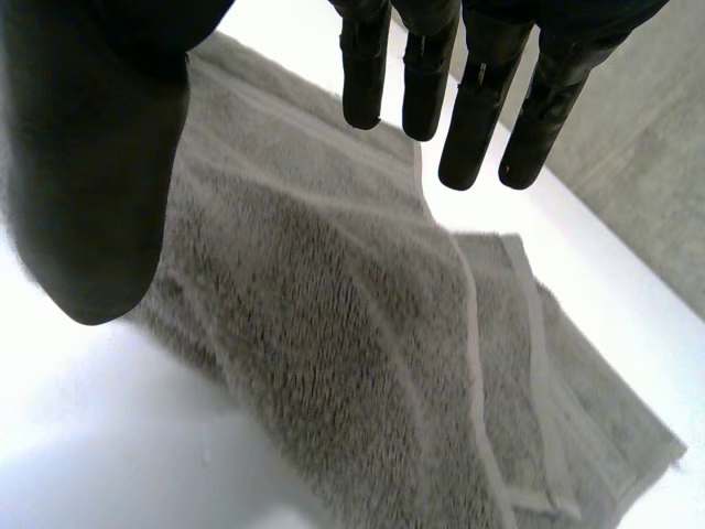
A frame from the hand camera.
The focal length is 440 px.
Between the spot at column 625, row 474 and the spot at column 505, row 140, the one more in the foreground is the spot at column 625, row 474.
From the camera, the spot at column 562, row 163 is more distant than the spot at column 627, row 300 by 135 millimeters.
The photo places the spot at column 702, row 324 at a depth of 534 millimeters.
Relative to the camera, the spot at column 624, row 84 sits at a depth of 575 millimeters.
The straight-line distance between the spot at column 562, row 163 and the spot at column 702, row 324 is 278 millimeters.
Straight-line distance, the spot at column 505, row 140 to the spot at column 624, row 84: 163 millimeters.
